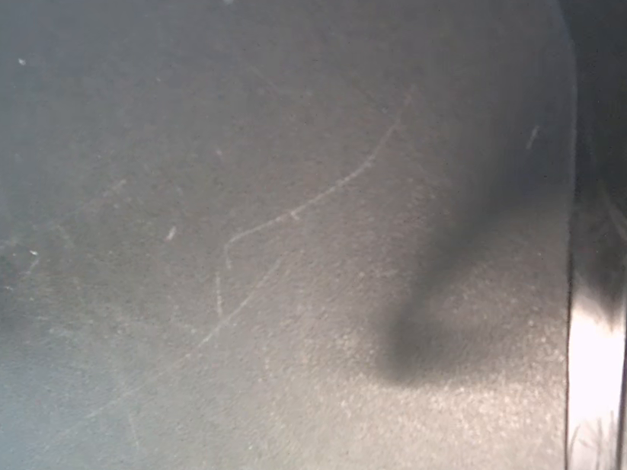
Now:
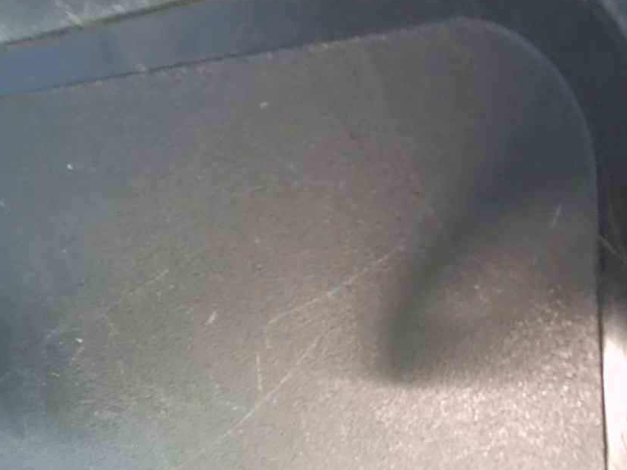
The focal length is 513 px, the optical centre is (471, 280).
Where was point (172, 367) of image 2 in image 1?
[130, 285]
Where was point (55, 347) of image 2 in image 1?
[9, 260]
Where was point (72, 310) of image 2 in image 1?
[26, 220]
